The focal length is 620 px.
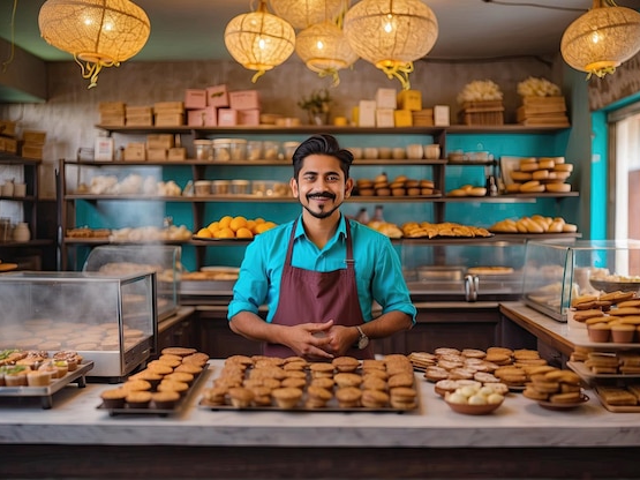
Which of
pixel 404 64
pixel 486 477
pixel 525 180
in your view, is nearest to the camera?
pixel 486 477

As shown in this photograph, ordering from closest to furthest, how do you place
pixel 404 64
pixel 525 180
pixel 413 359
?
1. pixel 413 359
2. pixel 404 64
3. pixel 525 180

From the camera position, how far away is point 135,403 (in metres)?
1.88

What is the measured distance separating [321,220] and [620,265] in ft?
6.48

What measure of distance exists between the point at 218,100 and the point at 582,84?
11.3 ft

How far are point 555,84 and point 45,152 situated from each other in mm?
5366

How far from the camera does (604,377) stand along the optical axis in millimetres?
2036

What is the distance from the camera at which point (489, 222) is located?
650 centimetres

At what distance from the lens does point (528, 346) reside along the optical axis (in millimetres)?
4455

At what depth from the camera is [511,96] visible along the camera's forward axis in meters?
6.49

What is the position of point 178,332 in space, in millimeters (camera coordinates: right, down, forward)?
(-964, 632, 4264)

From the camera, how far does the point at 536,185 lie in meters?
5.77

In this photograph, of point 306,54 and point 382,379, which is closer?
point 382,379

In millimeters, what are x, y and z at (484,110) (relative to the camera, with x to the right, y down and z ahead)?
(1607, -1264, 6051)

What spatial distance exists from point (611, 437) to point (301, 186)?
1.53m

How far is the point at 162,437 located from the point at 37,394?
1.50 ft

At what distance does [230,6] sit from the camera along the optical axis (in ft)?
16.3

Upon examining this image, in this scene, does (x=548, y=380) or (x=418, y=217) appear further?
(x=418, y=217)

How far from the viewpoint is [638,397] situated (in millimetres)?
1955

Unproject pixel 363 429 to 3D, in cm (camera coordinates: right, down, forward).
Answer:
(13, 55, 179)

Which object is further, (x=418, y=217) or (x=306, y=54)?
(x=418, y=217)

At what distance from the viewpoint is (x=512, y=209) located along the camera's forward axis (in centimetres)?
650

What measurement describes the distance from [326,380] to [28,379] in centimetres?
96
